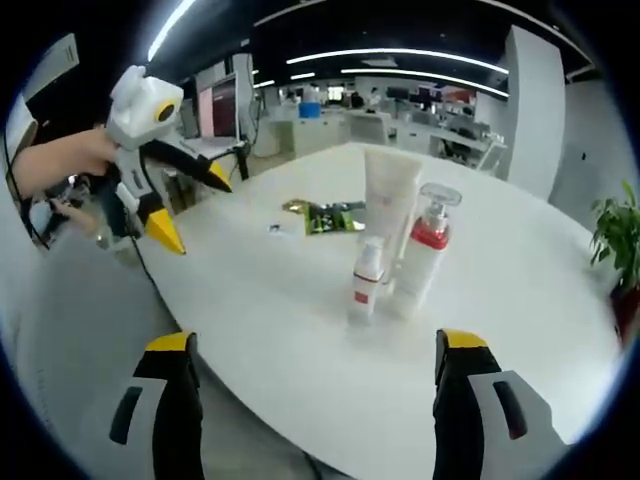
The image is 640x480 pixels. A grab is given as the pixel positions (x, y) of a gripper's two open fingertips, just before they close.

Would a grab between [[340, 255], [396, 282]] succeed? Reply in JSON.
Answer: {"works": true}

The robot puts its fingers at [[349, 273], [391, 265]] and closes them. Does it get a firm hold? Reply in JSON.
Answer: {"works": false, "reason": "blocked"}

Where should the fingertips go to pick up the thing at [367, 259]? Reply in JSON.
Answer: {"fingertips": [[341, 255], [397, 279]]}

